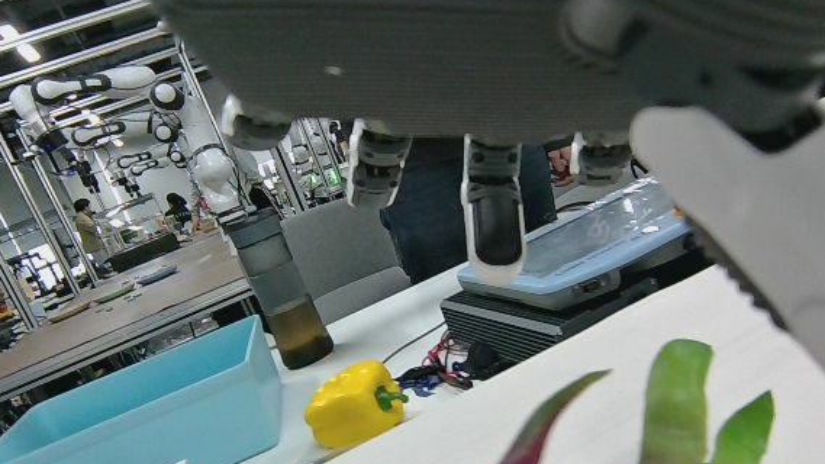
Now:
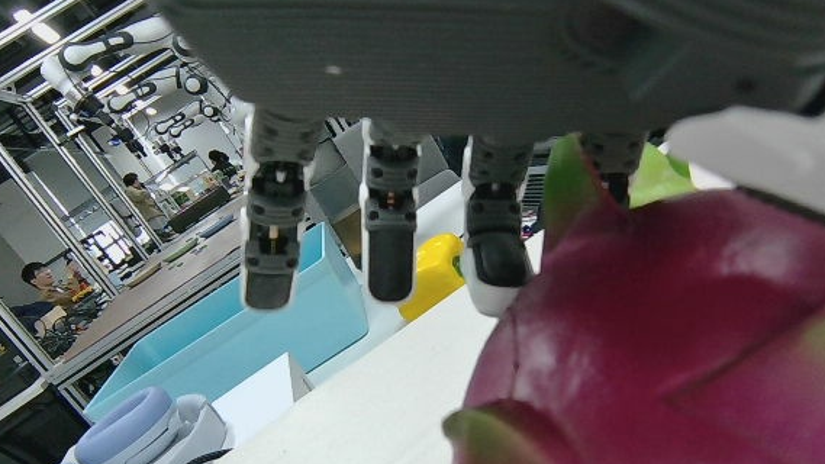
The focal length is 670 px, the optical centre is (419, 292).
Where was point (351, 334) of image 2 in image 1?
[261, 442]
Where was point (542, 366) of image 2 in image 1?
out of view
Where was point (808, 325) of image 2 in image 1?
out of view
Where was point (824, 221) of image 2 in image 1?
on the gripper
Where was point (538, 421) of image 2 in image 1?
out of view
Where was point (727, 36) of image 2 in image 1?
on the gripper
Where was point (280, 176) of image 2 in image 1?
moved
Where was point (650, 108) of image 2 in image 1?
on the gripper
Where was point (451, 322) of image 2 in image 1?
out of view
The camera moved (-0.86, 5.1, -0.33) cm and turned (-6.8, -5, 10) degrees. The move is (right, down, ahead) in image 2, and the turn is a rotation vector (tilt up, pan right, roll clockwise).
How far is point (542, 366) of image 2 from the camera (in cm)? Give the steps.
In image 1: out of view, so can't triangulate
Depth by eye ≈ 11.6 cm
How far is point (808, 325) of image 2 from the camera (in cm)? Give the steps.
In image 1: out of view, so can't triangulate
Depth by eye ≈ 9.5 cm
